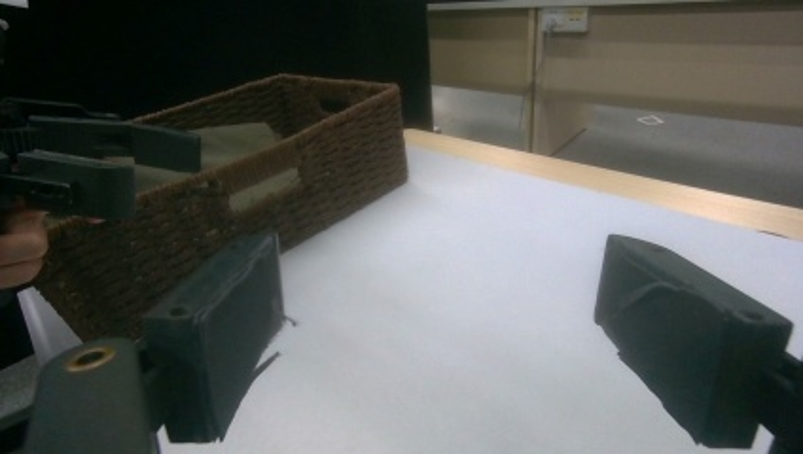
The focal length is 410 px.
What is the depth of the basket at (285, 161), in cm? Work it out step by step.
True span ≈ 36.9 cm
Opposite edges: (39, 277), (396, 85)
Apparent span = √((396 − 39)² + (277 − 85)²) = 405 px
Depth = focal length × true span ÷ apparent span = 410 × 36.9 ÷ 405 = 37.4 cm
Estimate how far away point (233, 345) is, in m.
0.073
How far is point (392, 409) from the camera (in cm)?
27.1
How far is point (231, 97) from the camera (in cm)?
59.2
